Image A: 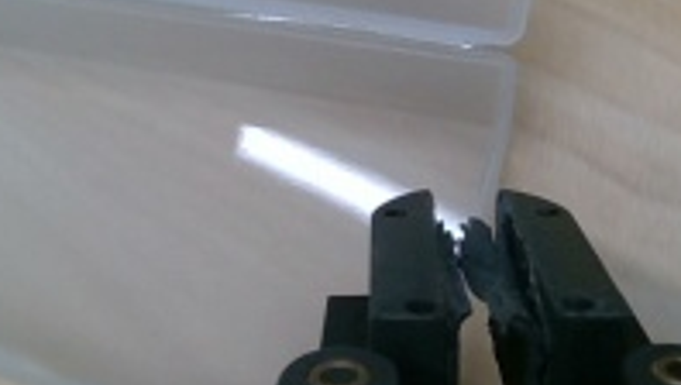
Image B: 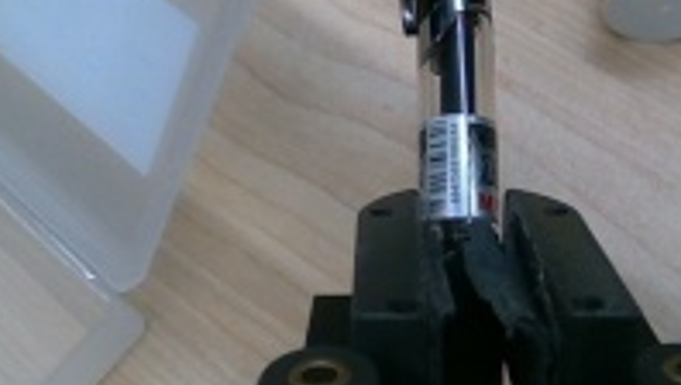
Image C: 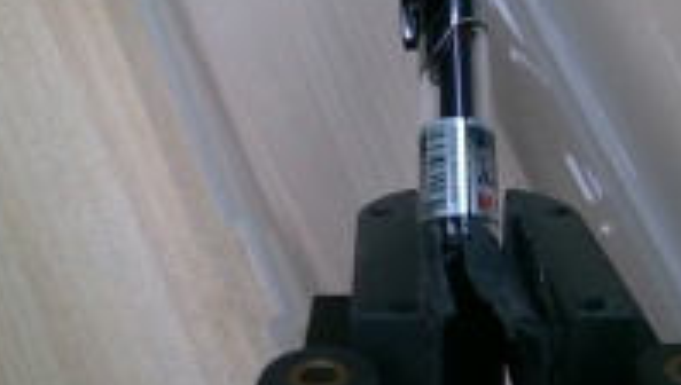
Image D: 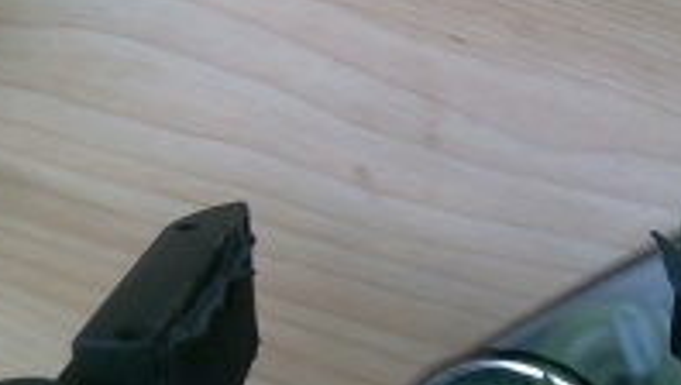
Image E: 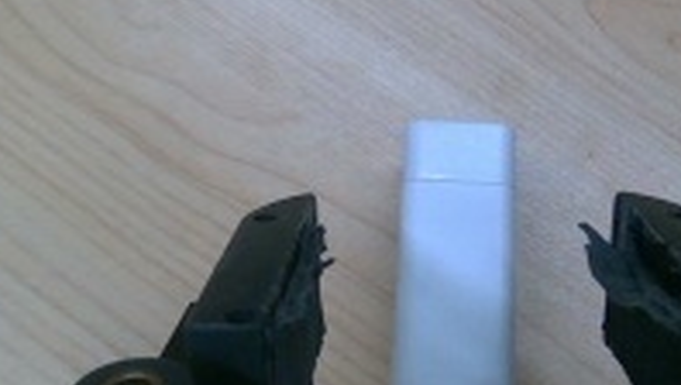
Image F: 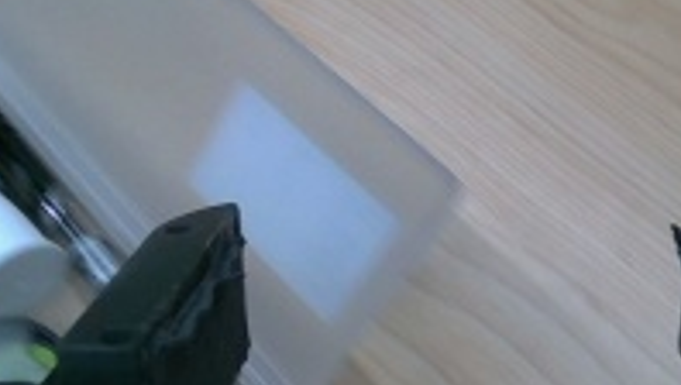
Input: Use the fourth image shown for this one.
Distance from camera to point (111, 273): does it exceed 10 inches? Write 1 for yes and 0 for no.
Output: 0
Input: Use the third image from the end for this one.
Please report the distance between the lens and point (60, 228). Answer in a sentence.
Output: It's roughly 6.5 inches from the lens.
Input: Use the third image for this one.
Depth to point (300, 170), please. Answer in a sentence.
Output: I'd say 6.5 inches.
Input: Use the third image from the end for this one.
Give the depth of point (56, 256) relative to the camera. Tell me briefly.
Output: Depth: 6.4 inches.
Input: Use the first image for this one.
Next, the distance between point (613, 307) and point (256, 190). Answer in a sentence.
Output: It's about 3.4 inches.
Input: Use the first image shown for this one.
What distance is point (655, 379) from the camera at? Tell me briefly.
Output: Roughly 2.6 inches from the viewpoint.
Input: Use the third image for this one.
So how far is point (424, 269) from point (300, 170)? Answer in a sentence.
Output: The distance is about 3.2 inches.
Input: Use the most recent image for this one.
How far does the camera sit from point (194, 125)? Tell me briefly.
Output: Around 7.6 inches.
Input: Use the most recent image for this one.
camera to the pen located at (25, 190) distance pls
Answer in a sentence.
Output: The pen located at (25, 190) sits about 9.0 inches away.
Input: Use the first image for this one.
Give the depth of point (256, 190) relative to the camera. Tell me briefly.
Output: About 5.7 inches.
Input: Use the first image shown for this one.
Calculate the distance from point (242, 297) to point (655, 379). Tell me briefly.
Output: Approximately 3.4 inches.
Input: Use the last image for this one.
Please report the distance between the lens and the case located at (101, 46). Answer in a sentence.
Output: The case located at (101, 46) sits about 8.5 inches away.
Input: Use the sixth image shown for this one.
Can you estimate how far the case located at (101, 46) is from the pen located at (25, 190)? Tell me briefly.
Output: Best guess: 2.0 inches.
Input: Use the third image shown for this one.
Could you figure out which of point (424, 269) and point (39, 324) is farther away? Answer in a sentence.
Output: Point (39, 324) is further away.
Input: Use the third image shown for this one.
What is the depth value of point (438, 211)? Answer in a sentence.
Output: It's about 3.9 inches away.
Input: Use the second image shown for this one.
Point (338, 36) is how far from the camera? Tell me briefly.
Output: Somewhere near 7.3 inches.
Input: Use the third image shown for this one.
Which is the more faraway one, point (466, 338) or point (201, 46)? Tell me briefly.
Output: Point (201, 46), by depth.
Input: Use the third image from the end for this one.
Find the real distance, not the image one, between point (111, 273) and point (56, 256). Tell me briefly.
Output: Around 0.5 inches.
